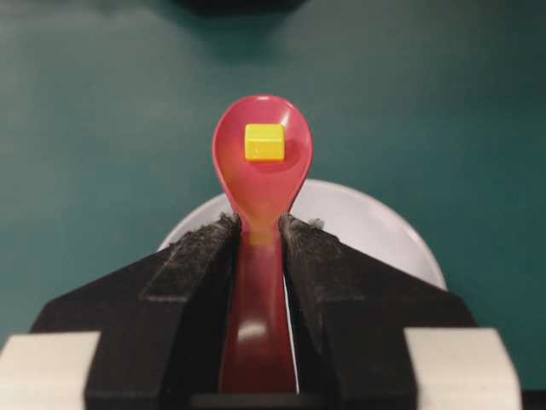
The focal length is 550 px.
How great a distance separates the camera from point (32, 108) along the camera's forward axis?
480 mm

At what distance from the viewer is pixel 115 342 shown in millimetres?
78

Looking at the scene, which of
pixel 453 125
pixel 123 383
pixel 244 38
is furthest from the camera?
pixel 244 38

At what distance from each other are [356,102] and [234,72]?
0.115m

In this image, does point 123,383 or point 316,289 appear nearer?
point 123,383

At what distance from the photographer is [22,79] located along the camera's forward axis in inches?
19.93

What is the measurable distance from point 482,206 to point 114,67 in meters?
0.343

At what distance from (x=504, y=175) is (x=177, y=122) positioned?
261 millimetres

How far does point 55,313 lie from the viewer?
0.273ft

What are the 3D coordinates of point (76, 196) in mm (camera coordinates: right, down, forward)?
(-145, -13, 414)

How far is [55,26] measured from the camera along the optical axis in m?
0.559

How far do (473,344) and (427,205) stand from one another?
0.333 meters

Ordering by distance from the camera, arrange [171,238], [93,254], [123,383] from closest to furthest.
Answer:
[123,383] → [171,238] → [93,254]

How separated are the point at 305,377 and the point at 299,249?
26 millimetres

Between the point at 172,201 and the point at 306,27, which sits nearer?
the point at 172,201

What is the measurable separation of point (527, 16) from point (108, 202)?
438 millimetres

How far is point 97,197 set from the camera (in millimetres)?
413

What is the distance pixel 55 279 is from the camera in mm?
368

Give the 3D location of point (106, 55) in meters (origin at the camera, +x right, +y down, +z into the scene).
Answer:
(-0.155, -0.149, 0.525)

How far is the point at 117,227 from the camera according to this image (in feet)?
1.293

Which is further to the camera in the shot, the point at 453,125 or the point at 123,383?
the point at 453,125

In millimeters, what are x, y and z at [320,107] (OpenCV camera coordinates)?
(43, -90, 470)

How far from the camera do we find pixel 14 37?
54.9cm
